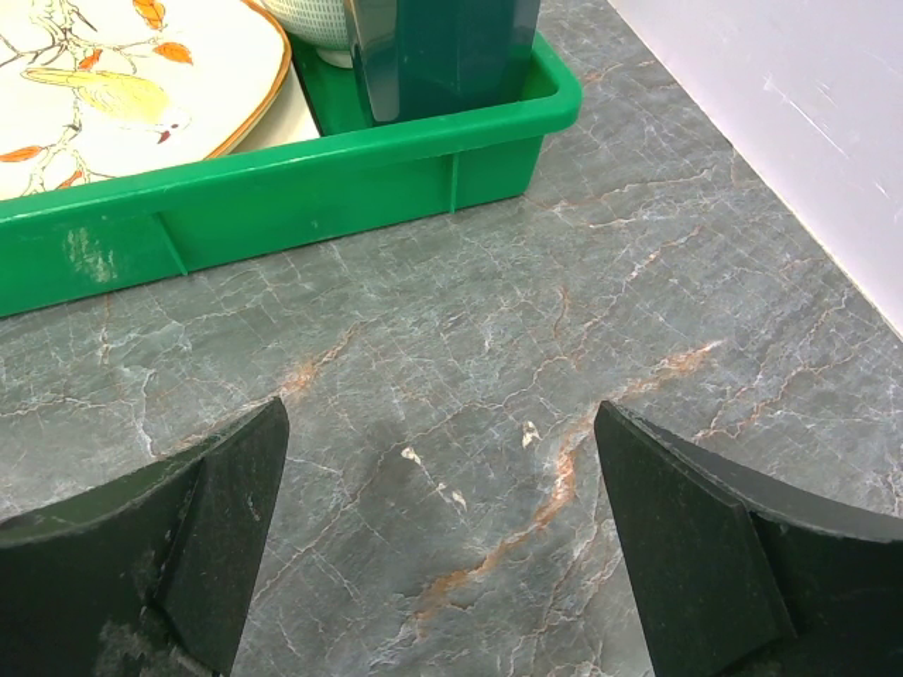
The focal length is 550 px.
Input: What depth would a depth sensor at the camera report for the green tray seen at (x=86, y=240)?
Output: about 210 millimetres
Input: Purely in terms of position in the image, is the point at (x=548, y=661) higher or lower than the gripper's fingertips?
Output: lower
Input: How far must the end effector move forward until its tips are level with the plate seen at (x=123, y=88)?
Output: about 205 millimetres
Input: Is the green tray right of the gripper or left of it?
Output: left
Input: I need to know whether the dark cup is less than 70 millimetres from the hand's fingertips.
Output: no
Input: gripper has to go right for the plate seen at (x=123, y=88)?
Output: no
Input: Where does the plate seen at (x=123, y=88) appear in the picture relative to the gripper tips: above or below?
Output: above
